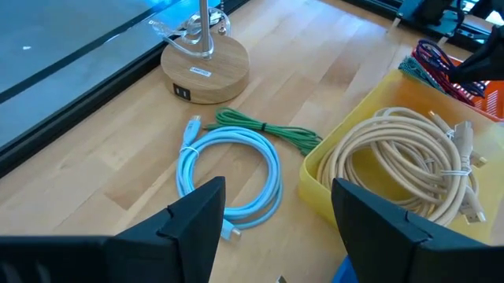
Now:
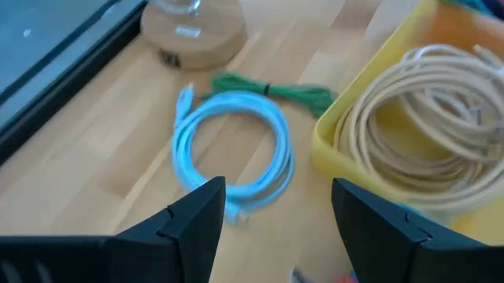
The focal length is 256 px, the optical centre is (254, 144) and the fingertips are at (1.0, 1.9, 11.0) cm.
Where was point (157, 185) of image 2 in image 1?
[160, 201]
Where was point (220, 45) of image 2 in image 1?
[226, 87]
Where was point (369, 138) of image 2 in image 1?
[346, 177]
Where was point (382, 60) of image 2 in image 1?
[359, 114]
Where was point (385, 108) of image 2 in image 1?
[360, 154]
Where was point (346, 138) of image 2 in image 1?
[327, 175]
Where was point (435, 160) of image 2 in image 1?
[399, 200]
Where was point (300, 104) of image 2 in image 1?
[291, 142]
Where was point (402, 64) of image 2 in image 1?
[373, 119]
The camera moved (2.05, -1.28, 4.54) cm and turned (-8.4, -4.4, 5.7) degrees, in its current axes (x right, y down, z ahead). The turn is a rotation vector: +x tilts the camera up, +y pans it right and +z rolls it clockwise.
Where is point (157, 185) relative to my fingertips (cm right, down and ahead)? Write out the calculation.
Same point in image 1: (160, 201)
Lens distortion: small
Without the rotation = (160, 201) rotated by (8.4, 4.4, -5.7) degrees = (188, 169)
Shift in x = 188 - 157 = 31 px
Pixels from centre = 188 - 254 = -66 px
Depth = (focal length * move right - pixels from centre * move ahead) / shift = (256 * 2.05 - (-66) * 4.54) / 31 = (524.8 - (-299.64)) / 31 = 824.44 / 31 = 26.6 cm
Right of the camera = (x - centre x) * depth / focal length = (157 - 254) * 26.6 / 256 = -10.1 cm
Down from the camera = (y - centre y) * depth / focal length = (185 - 144) * 26.6 / 256 = 4.3 cm
From the fingertips = (right, down, depth) - fingertips = (-10.1, 4.3, 26.6) - (1.0, 1.9, 11.0) = (-11.1, 2.4, 15.6) cm
Would closing now pinch that exact spot? no
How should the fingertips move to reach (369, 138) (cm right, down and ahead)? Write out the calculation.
Same point in image 1: (346, 177)
Lens distortion: small, but there's too little parallax to triangulate reliably
Estimated depth: about 27.7 cm
Right of the camera: about 12.6 cm
Down from the camera: about -0.6 cm
From the fingertips = (right, down, depth) - fingertips = (12.6, -0.6, 27.7) - (1.0, 1.9, 11.0) = (11.6, -2.5, 16.7) cm
Would closing now pinch that exact spot? no
